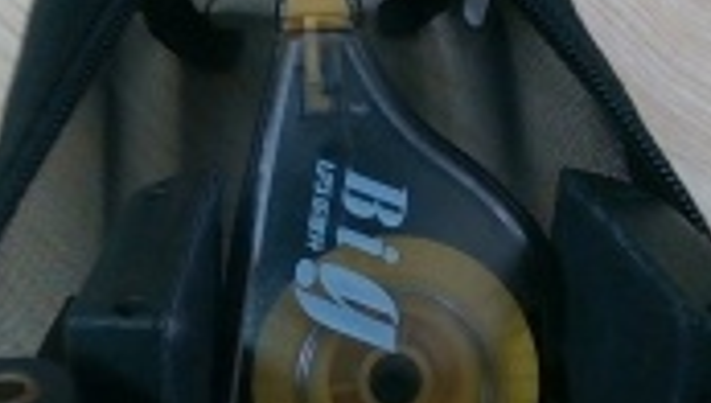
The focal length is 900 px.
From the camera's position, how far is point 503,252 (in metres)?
0.094

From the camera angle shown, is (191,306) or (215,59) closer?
(191,306)

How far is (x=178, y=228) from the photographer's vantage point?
9.0 cm

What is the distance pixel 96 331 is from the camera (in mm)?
72

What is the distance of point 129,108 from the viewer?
0.185 metres

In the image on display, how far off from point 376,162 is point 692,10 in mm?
131

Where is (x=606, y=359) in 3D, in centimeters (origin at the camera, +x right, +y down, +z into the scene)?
(2.4, 1.5, 8.8)

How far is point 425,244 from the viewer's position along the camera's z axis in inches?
3.63

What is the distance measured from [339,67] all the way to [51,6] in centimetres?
5.1

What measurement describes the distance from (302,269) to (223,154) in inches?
3.75

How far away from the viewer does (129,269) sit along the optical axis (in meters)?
0.081

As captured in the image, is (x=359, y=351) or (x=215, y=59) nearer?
(x=359, y=351)

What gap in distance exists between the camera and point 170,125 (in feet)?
0.605

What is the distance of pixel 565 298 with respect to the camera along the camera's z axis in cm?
9.7

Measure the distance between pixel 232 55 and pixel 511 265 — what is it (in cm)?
11.1

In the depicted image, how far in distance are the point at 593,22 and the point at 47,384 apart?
15.6 centimetres

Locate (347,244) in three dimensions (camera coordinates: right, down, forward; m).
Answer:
(-0.001, 0.004, 0.091)

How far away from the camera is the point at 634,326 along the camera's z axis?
8.3cm

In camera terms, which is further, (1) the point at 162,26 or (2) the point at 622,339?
(1) the point at 162,26

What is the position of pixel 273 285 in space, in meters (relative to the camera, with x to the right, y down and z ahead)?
(-0.008, 0.009, 0.091)
